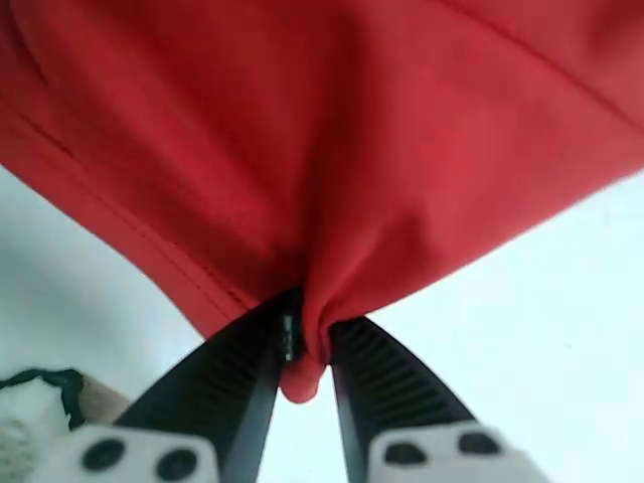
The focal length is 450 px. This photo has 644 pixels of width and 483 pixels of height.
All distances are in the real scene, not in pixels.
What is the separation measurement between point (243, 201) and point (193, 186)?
0.045ft

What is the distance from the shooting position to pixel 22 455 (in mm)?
164

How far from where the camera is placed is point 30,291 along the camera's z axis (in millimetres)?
148

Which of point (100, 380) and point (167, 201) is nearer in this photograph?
point (167, 201)

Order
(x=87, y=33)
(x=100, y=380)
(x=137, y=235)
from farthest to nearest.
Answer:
(x=100, y=380) > (x=137, y=235) > (x=87, y=33)

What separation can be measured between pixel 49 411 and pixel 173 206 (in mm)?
99

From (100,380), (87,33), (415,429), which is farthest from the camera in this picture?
(100,380)

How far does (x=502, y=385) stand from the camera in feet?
0.49

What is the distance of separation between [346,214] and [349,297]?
23mm

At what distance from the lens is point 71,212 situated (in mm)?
129

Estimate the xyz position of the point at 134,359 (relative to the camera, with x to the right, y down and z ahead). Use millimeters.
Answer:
(-69, 41, 158)

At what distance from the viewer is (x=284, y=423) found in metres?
0.17

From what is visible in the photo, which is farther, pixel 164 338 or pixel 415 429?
pixel 164 338

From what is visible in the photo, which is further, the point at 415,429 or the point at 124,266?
the point at 124,266

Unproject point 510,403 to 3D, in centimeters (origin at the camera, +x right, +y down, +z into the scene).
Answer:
(5.9, 5.3, 15.1)

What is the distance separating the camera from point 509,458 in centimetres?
7.3

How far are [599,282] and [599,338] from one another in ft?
0.07

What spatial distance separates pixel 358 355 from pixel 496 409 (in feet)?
0.24

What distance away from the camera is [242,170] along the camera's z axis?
124mm

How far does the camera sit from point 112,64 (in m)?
0.11

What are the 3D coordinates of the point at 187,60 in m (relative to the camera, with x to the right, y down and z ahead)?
(-0.035, -0.044, 0.110)

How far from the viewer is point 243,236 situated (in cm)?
12.9

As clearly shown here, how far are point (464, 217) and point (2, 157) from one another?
12.5cm
